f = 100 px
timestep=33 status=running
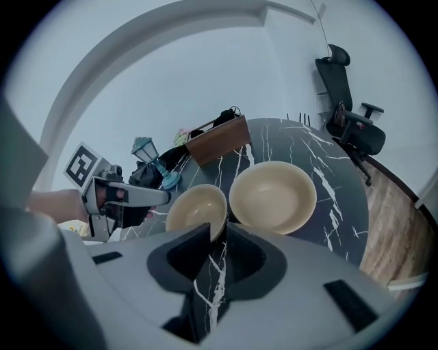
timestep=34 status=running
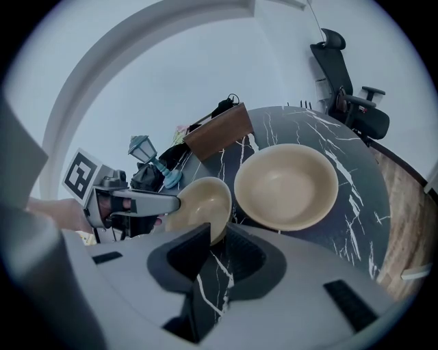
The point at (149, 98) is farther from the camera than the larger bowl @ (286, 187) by 30 cm.
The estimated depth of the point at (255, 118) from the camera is 37 cm.
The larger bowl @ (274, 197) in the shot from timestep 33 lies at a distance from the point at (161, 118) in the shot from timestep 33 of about 68 cm.
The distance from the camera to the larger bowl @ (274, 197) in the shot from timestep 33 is 16 cm.
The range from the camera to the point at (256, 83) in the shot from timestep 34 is 55 cm.
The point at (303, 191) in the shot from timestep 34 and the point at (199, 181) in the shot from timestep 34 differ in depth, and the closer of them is the point at (303, 191) in the shot from timestep 34.
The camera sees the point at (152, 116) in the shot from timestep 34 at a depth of 50 cm.
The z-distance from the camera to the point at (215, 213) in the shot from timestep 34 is 17 cm.
